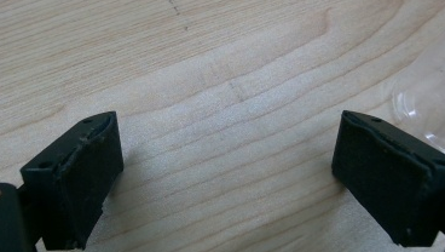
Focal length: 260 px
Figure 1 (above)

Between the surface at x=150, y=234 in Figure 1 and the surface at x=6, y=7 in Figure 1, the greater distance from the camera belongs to the surface at x=6, y=7 in Figure 1.
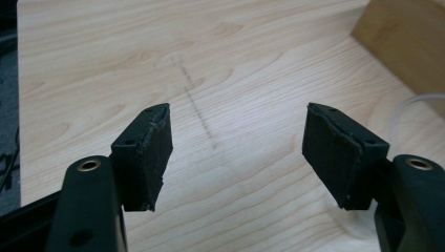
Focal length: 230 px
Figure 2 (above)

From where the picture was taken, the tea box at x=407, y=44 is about 22 cm away.
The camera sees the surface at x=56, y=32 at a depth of 27 cm.
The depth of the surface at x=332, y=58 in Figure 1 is 13 cm.
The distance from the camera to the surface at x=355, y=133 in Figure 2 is 8 cm.
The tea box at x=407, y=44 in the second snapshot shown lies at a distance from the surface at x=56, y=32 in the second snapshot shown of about 39 cm.
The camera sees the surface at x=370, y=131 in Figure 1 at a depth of 8 cm.
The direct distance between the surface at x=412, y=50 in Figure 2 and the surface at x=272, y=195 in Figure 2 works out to 20 cm.
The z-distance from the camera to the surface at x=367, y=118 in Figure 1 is 8 cm.
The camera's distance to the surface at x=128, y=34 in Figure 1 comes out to 13 cm.
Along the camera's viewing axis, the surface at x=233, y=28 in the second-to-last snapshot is 13 cm out.
